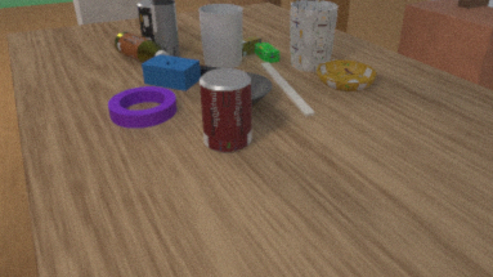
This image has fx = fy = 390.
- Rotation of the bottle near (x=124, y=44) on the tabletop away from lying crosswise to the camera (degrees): 43
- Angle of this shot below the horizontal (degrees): 33
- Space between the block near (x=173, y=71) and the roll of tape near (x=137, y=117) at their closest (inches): 1.8
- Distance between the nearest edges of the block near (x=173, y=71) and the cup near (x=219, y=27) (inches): 2.5
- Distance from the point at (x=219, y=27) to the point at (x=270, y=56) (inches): 5.6
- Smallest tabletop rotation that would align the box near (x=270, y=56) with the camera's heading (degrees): 22
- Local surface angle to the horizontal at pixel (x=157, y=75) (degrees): 90
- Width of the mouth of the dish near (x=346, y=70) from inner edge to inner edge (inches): 4.8
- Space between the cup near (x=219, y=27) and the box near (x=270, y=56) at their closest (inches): 1.7
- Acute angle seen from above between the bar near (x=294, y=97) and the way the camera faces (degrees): 16
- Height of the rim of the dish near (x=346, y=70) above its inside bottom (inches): 0.9
